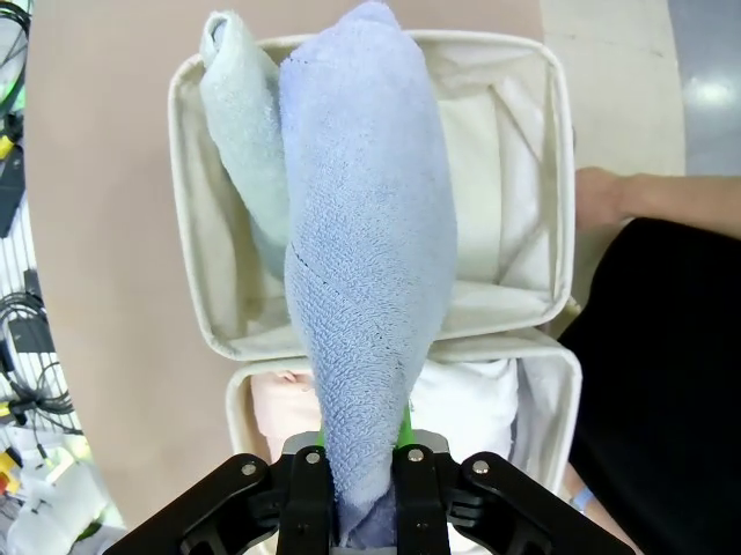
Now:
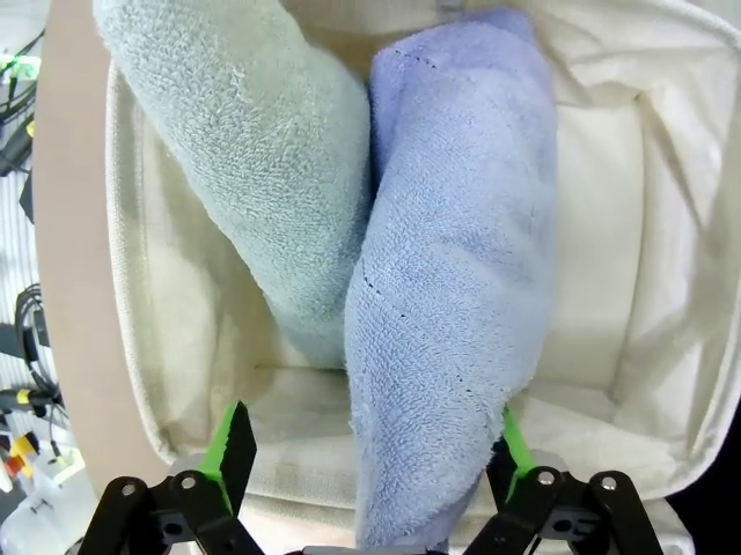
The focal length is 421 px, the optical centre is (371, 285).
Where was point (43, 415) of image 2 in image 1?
[24, 424]
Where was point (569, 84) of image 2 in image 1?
[442, 89]
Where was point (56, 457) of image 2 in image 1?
[43, 460]
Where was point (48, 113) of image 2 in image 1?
[37, 131]
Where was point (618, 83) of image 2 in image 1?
[473, 83]
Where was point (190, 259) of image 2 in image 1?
[218, 215]
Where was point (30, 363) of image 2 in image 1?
[7, 374]
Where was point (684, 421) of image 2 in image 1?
[546, 281]
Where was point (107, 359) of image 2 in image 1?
[111, 330]
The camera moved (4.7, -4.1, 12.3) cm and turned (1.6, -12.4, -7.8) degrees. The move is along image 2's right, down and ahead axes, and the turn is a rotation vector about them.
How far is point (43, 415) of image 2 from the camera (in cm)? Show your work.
Same point in image 1: (24, 424)
Lens distortion: too large to triangulate
Depth by eye ~ 57.6 cm
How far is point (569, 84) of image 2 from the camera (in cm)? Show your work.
Same point in image 1: (442, 89)
Lens distortion: too large to triangulate
Depth by eye ~ 19.2 cm
